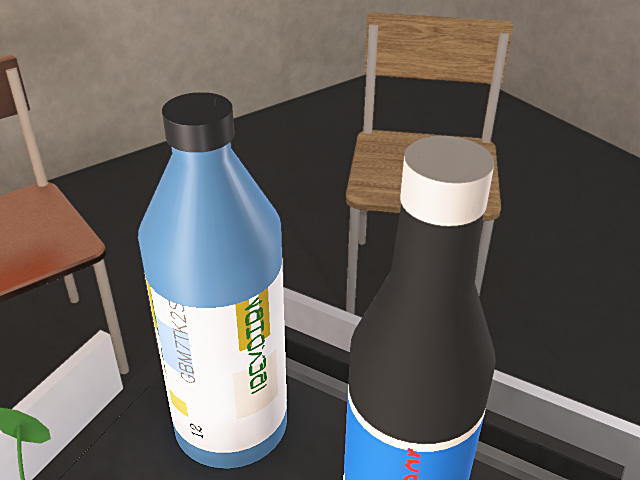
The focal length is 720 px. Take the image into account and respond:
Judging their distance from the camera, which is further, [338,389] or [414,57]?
[414,57]

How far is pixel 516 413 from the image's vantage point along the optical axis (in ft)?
3.637

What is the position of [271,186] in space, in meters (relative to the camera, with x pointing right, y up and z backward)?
(-0.196, 0.216, -2.917)

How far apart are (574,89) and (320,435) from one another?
124.01 inches

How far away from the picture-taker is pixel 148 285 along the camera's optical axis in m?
0.350

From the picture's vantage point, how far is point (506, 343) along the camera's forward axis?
2.246 meters

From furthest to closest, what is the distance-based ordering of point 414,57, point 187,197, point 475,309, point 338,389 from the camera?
point 414,57 > point 338,389 > point 187,197 > point 475,309

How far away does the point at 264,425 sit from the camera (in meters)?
0.403

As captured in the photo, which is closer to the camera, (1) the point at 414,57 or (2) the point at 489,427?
(2) the point at 489,427

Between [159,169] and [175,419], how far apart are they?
2.696 m

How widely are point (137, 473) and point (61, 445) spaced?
0.803 m

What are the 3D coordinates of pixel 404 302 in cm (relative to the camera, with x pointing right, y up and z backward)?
(3.1, -2.3, -26.7)

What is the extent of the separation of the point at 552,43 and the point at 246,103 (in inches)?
55.82

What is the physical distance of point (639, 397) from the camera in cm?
208.3

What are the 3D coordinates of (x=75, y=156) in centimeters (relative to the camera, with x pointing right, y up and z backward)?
(-100.3, 34.2, -296.0)

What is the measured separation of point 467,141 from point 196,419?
224 millimetres

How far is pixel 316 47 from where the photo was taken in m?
3.444

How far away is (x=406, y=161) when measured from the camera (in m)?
0.241

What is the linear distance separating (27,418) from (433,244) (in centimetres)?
61.3

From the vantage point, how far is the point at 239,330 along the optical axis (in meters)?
0.349

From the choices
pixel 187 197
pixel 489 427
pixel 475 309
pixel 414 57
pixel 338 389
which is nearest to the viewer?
pixel 475 309

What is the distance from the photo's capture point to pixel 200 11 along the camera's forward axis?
297.1cm
